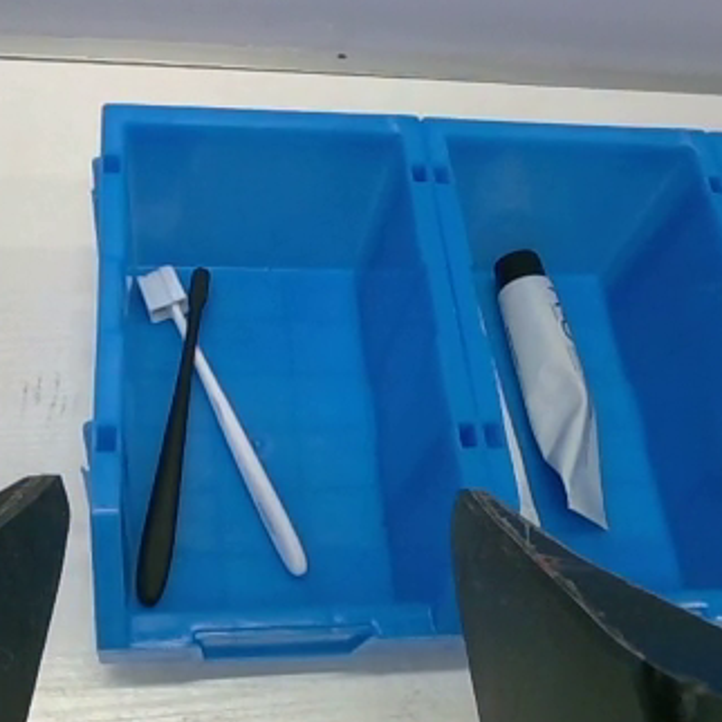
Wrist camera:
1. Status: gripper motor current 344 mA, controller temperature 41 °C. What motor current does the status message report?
344 mA
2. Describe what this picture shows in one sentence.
Blue plastic bins sit on a white surface, with a black toothbrush and a white one in the left bin and a white tube with a black cap in the next, while dark gripper fingers show at the lower edges.
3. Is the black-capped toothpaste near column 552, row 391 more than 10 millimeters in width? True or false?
True
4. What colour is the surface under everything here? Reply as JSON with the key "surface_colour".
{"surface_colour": "white"}
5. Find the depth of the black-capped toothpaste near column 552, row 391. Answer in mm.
456 millimeters
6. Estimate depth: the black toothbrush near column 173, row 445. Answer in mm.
428 millimeters
